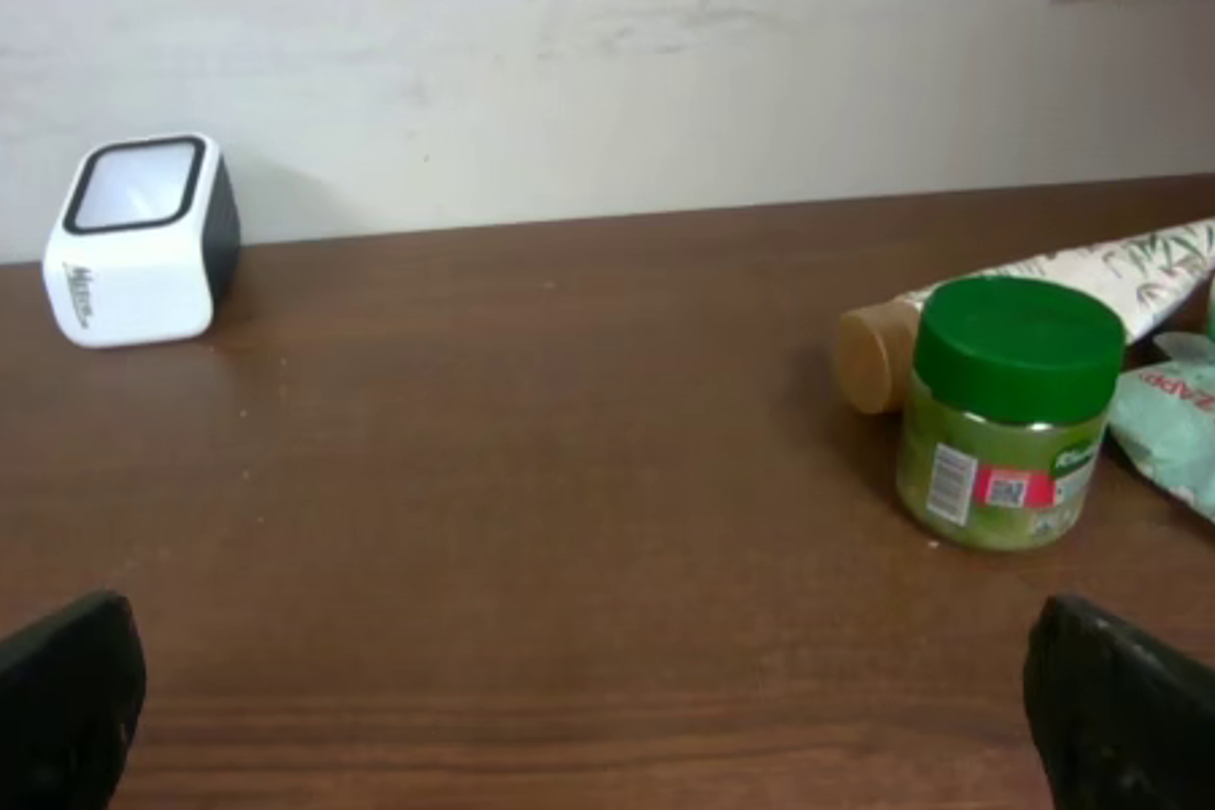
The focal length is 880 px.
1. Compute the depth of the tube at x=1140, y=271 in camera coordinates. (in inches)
That's 16.2 in.
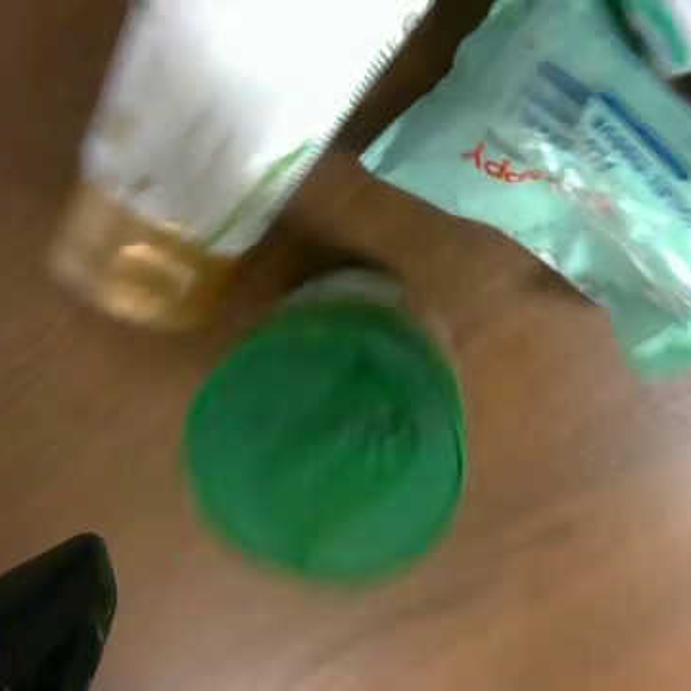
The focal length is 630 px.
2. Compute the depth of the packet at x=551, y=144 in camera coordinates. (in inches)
That's 6.5 in.
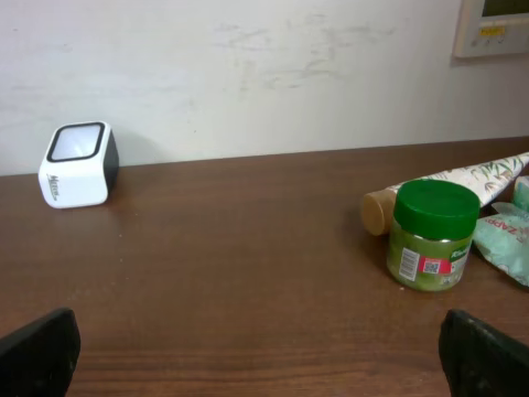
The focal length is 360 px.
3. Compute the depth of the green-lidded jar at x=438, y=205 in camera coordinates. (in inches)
That's 11.6 in.
